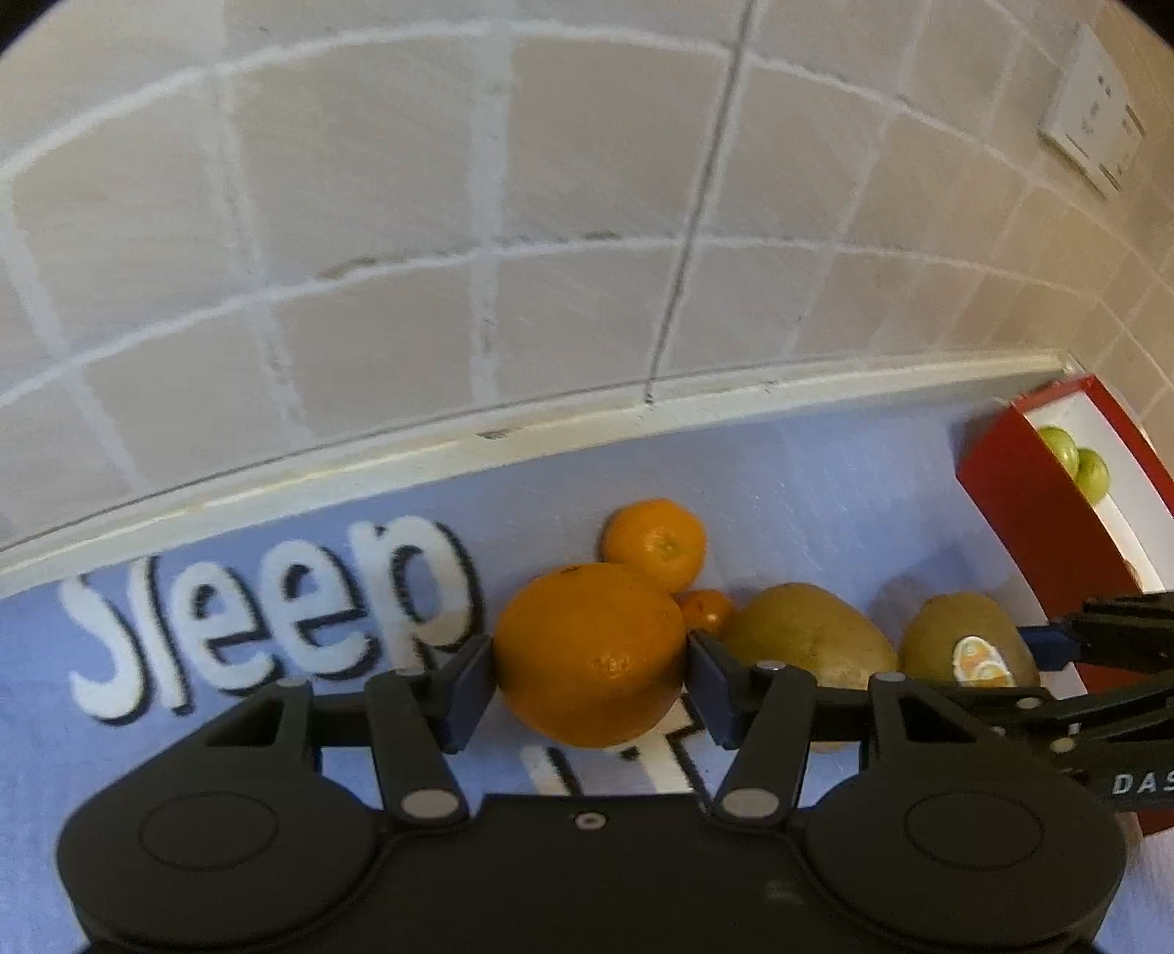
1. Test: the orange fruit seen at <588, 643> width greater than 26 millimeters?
Yes
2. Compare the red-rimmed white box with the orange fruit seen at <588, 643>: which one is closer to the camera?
The orange fruit
